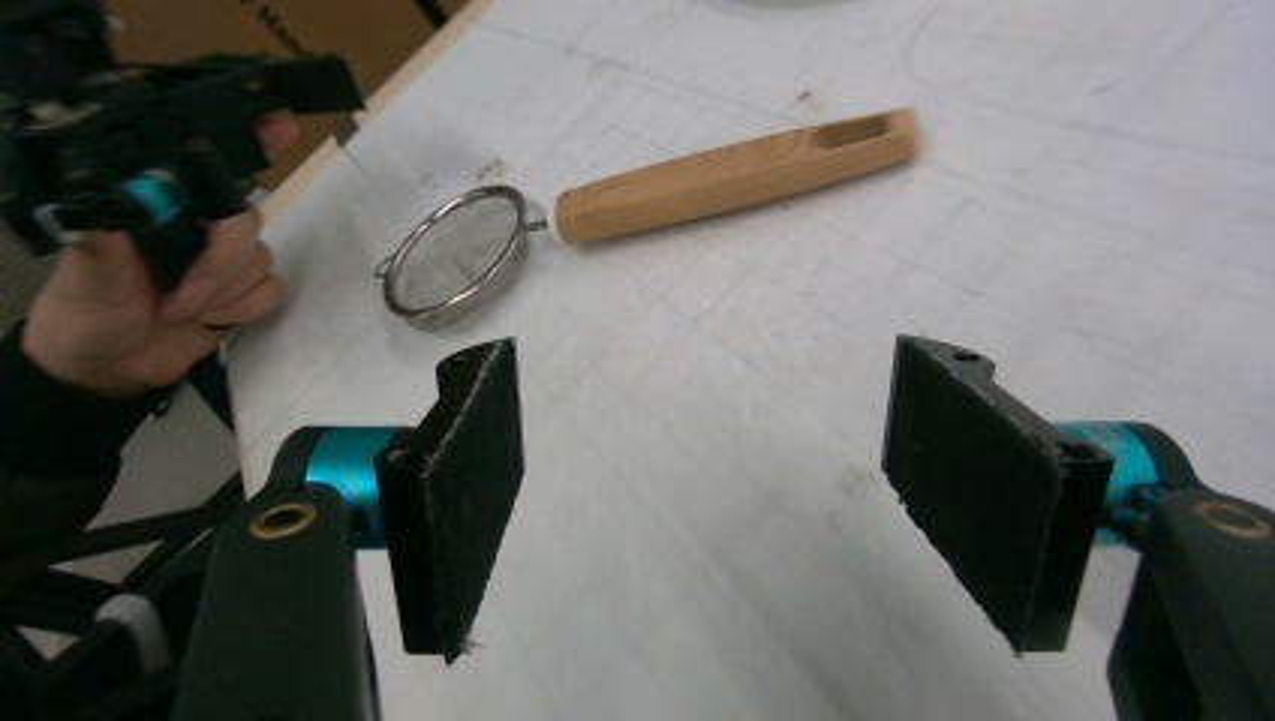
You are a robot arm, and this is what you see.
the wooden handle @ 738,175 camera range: 8.0 in
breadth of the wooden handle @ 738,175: 0.8 in
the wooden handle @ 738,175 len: 4.7 in
